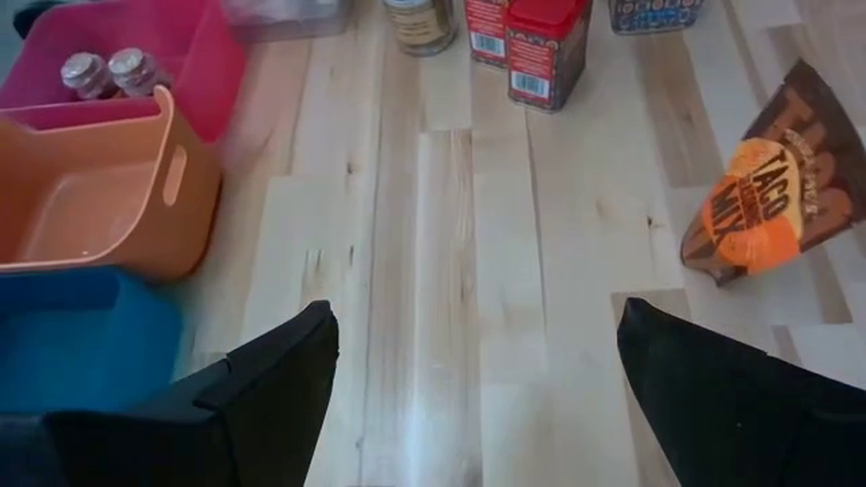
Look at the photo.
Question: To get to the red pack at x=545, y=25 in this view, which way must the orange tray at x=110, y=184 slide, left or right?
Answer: right

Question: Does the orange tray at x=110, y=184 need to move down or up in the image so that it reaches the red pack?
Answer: up

